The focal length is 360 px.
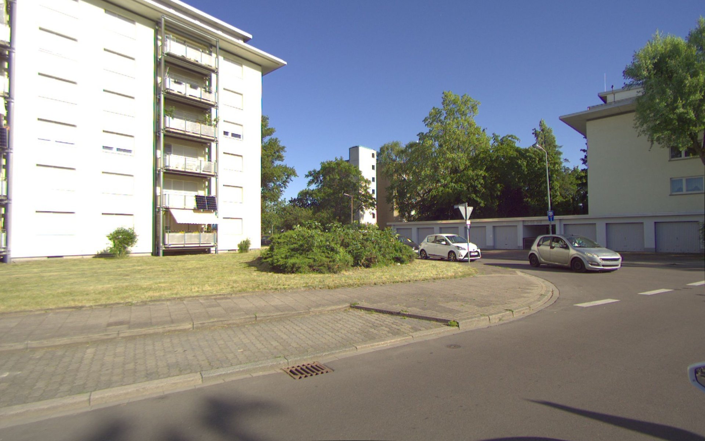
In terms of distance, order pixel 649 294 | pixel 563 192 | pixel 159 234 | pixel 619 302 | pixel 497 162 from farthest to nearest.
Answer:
pixel 563 192 > pixel 497 162 > pixel 159 234 > pixel 649 294 > pixel 619 302

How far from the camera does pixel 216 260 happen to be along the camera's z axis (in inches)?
621

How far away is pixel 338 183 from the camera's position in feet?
202

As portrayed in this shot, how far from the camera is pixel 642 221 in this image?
1049 inches

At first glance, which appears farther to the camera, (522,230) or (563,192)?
(563,192)

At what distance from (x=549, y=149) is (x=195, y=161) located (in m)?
68.9

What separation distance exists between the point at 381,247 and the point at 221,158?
74.6 ft

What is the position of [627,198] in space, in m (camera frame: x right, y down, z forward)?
(24.23, -2.11, 32.20)

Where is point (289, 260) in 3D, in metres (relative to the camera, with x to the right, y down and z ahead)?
(-2.09, 1.14, 11.56)

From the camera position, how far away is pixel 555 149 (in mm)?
76600

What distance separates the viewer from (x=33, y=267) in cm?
1306

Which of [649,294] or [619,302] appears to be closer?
[619,302]

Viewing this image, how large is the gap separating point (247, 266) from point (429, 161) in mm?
35289

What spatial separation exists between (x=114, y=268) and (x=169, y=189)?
17684 mm

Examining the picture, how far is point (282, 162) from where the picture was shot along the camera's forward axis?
74053 millimetres

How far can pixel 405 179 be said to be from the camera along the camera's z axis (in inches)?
2179

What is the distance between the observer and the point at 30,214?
22.1 m

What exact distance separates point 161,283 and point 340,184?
178ft

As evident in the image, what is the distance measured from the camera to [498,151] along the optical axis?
127 ft

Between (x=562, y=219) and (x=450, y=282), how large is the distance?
1007 inches

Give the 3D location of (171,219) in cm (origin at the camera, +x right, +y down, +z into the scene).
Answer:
(-1466, -30, 2889)

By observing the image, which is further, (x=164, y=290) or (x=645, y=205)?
(x=645, y=205)

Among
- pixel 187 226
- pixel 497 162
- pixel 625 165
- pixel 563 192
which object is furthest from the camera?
pixel 563 192
